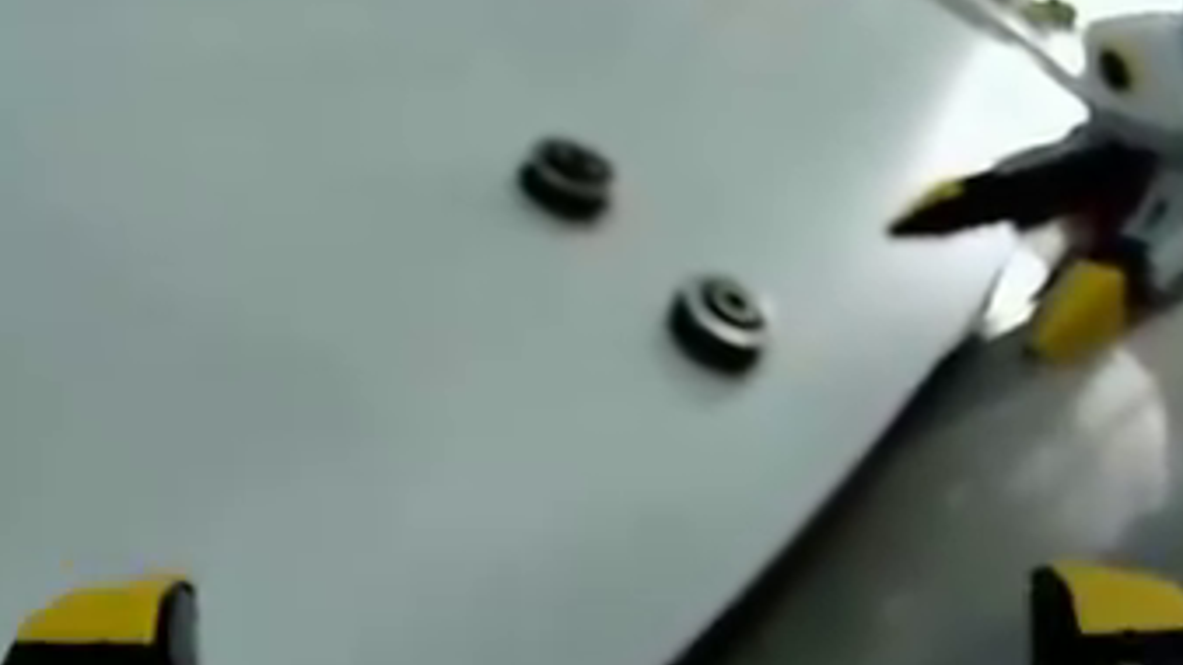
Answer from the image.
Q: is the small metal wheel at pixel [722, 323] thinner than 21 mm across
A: Nope.
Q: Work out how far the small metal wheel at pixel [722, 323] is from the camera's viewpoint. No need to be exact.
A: Around 288 mm.
